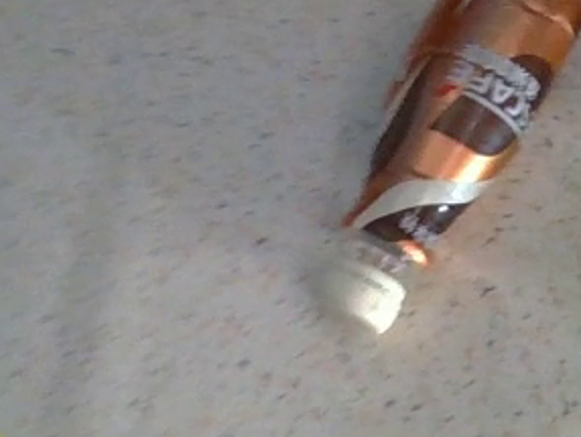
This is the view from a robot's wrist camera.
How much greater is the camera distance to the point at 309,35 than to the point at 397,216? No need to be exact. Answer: 8 centimeters
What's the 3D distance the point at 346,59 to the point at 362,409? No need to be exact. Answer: 16 centimeters
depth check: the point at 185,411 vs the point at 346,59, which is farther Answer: the point at 346,59
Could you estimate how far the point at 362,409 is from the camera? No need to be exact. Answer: 30 centimeters
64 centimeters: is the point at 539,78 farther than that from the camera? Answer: no
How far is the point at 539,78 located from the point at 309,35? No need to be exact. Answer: 11 centimeters
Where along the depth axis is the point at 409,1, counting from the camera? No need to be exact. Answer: 37 centimeters
